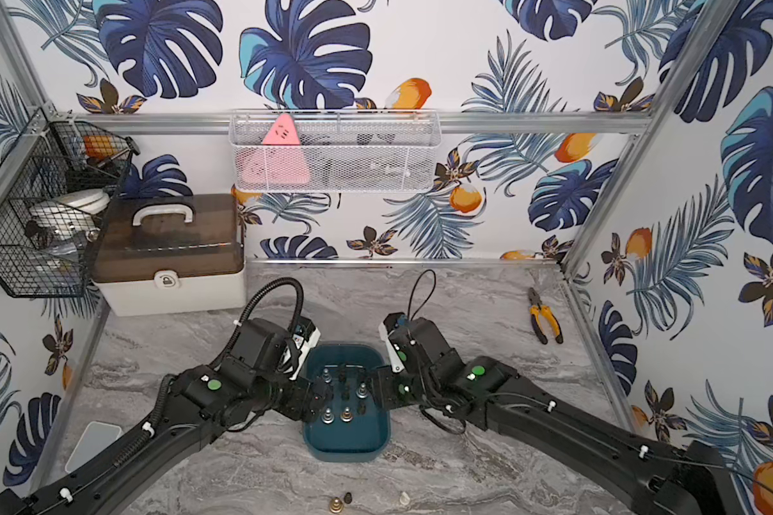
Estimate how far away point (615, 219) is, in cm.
111.3
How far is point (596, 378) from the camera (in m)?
1.034
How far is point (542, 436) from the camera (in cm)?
52.4
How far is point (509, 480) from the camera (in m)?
0.890
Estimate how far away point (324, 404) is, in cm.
71.2
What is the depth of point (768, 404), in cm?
70.7
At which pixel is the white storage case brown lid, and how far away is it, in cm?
(165, 253), 104.1 cm
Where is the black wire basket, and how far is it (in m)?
(34, 224), 0.853 m
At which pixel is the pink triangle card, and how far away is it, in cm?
(278, 160), 88.9 cm
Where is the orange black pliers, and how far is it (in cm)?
(539, 311), 113.4 cm
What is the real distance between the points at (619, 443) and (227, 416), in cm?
41.5
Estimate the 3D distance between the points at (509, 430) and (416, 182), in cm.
54.3
